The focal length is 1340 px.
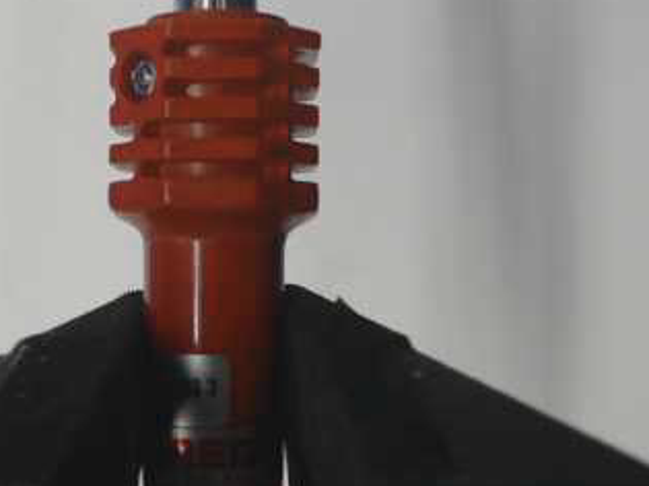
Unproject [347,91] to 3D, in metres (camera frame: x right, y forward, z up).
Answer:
(0.004, 0.270, 0.030)

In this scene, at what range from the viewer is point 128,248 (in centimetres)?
26.9

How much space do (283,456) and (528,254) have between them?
147 mm

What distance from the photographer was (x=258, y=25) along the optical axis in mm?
145

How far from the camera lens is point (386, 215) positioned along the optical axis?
280 mm

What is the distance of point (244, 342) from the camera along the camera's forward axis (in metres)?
0.15

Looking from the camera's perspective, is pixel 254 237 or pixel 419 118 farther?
pixel 419 118

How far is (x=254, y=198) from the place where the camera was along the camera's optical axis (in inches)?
5.67

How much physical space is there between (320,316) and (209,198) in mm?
18

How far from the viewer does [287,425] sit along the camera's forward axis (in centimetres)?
14.8

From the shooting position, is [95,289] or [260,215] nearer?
[260,215]

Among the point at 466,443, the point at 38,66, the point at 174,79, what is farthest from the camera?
the point at 38,66

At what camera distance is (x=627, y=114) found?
0.28 meters

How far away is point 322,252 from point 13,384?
0.17 meters

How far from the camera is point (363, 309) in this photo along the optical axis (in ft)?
0.94

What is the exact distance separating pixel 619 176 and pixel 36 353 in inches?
7.47

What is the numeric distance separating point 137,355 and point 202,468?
0.01 m

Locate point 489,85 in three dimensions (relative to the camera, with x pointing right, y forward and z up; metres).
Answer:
(0.033, 0.276, 0.032)

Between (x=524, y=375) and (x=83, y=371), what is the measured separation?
0.640 ft

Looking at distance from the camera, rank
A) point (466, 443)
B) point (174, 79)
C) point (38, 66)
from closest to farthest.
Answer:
point (466, 443)
point (174, 79)
point (38, 66)

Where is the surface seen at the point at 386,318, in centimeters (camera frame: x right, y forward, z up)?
(1.3, 28.7, -1.6)

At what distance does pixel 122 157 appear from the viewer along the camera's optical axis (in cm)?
15.1

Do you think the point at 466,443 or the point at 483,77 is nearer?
the point at 466,443
